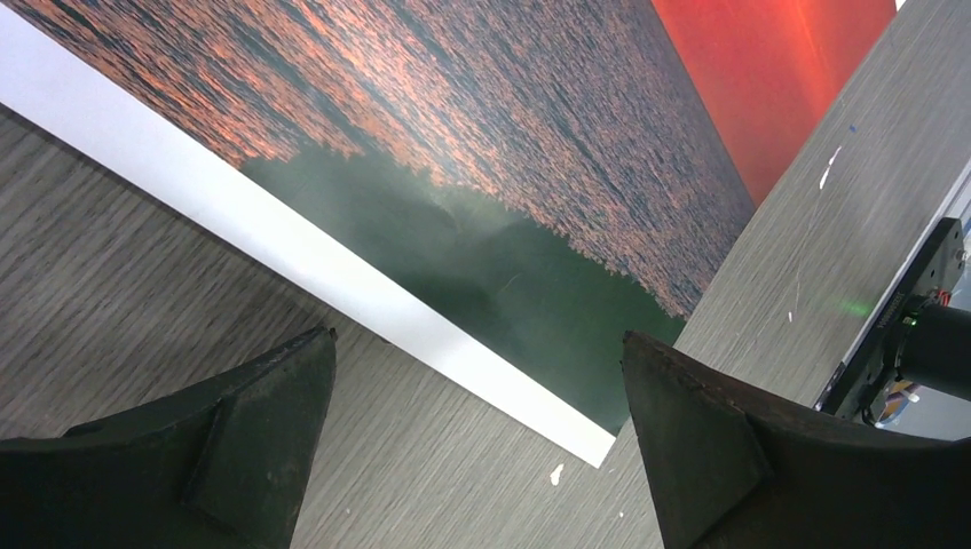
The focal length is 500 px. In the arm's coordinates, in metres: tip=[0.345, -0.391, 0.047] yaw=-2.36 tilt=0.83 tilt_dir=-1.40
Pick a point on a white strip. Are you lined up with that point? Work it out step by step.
White strip: pixel (55, 90)
Spot straight below the gripper: (449, 321)
Error right in the image ≈ -0.091 m
Error up in the image ≈ 0.066 m
Image right, in the arm's axes = (cos(yaw), sin(yaw)) = (cos(-2.36), sin(-2.36)) = (-0.710, -0.704)
Image up, in the arm's axes = (-sin(yaw), cos(yaw)) = (0.704, -0.710)
Move = error right × image right + error up × image up = -0.091 × (-0.710, -0.704) + 0.066 × (0.704, -0.710) = (0.111, 0.017) m
Target = tip + move = (0.345, -0.391) + (0.111, 0.017) = (0.456, -0.374) m
Distance to move = √(0.111² + 0.017²) = 0.112 m
Lined up (within 0.02 m)? 0.112 ≥ 0.02, so no
